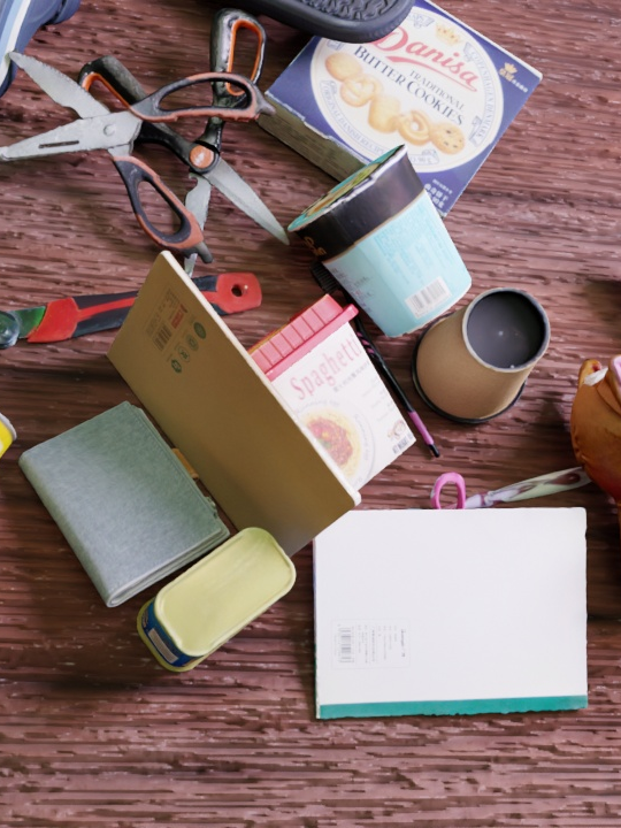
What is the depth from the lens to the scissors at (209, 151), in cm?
85.1
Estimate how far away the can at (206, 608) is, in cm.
72.4
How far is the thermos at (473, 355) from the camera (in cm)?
79.5
